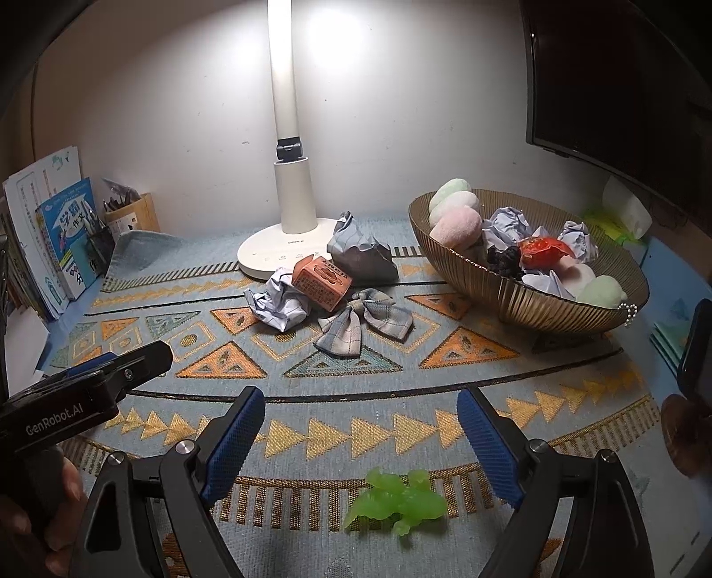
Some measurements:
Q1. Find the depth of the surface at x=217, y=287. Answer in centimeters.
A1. The camera is 29.1 cm from the surface at x=217, y=287.

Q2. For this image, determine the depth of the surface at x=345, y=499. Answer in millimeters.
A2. Around 123 mm.

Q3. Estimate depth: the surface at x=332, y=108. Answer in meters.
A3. Somewhere near 0.310 m.

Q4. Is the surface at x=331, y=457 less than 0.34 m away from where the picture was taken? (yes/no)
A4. Yes.

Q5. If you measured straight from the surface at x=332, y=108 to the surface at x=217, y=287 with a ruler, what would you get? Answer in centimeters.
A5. Best guess: 29.5 cm.

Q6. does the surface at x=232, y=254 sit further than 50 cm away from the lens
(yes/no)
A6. No.

